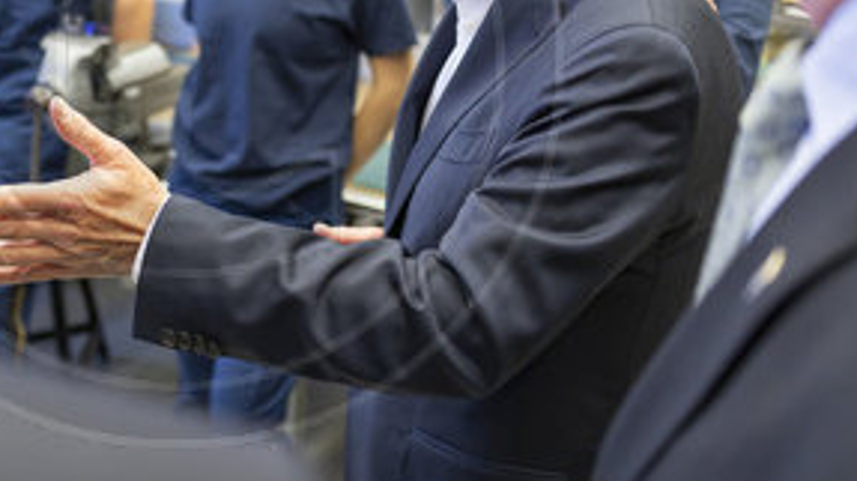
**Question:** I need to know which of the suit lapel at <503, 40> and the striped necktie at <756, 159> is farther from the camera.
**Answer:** The farther one is the suit lapel.

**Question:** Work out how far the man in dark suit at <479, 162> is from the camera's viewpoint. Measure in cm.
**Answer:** I'd estimate 161.7 cm.

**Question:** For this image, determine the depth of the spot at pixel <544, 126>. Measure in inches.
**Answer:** 61.6 in.

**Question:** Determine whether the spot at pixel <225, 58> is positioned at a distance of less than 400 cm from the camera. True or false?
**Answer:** true

